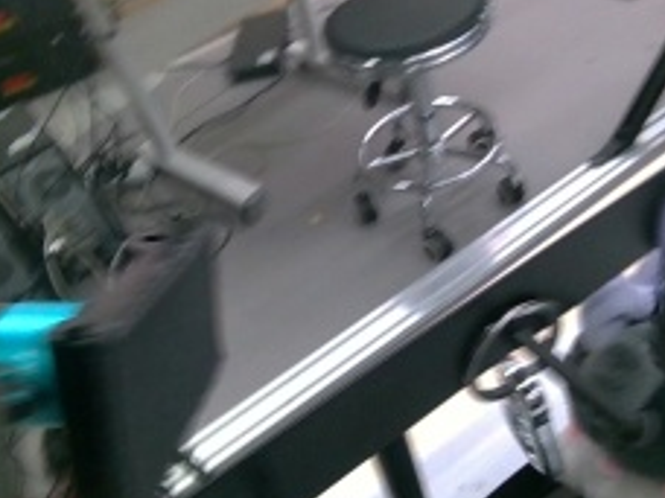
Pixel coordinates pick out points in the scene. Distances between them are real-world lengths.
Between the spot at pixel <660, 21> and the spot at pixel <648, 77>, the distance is 0.571 m.
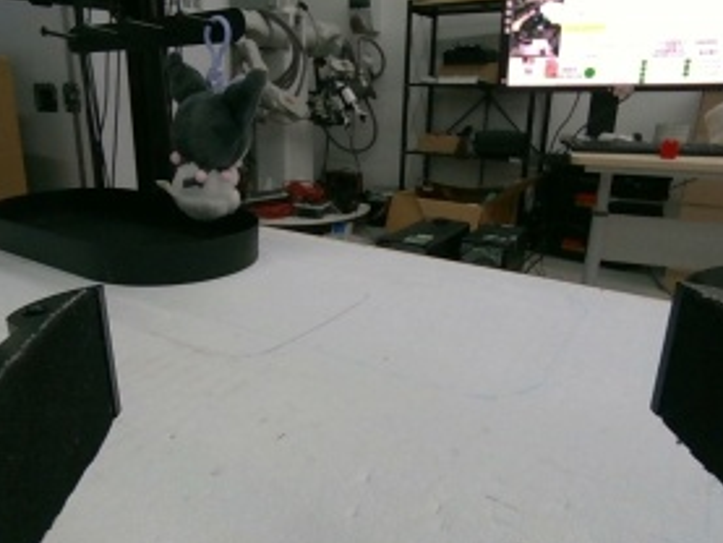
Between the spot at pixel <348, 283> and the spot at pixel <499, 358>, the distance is 0.148 m.
